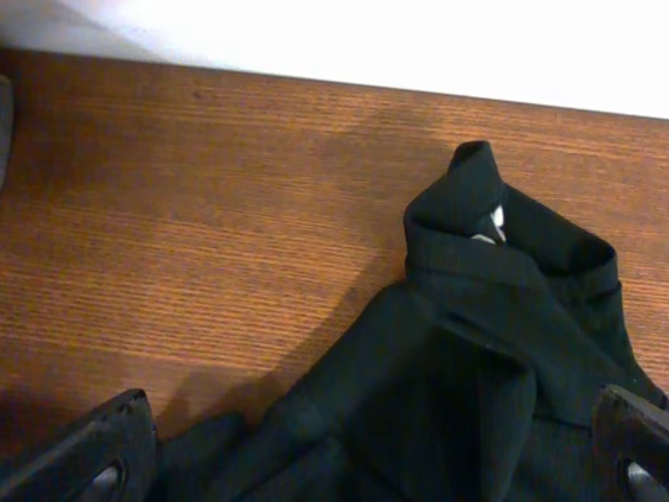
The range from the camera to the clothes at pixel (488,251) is 20 cm.
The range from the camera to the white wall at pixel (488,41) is 19 cm.
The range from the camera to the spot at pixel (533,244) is 21 cm.
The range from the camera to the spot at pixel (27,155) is 24 cm.
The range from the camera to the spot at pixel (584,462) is 19 cm.
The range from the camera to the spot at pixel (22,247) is 23 cm.
